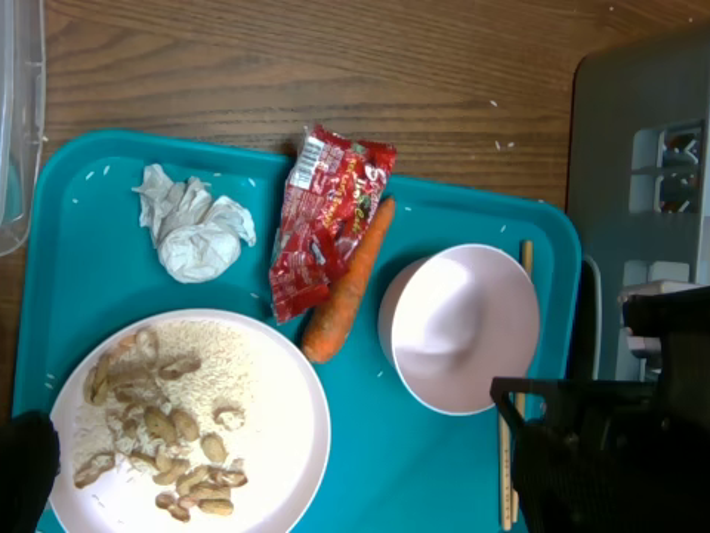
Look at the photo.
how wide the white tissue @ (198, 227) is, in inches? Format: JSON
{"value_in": 2.1}

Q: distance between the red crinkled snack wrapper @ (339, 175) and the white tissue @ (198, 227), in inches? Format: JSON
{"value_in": 3.9}

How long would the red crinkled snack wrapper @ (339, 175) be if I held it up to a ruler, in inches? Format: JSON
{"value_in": 5.0}

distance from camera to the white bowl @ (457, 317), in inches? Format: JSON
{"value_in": 15.0}

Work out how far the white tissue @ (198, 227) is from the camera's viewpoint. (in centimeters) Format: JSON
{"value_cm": 29.7}

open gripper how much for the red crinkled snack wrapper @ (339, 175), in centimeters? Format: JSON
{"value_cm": 5.6}

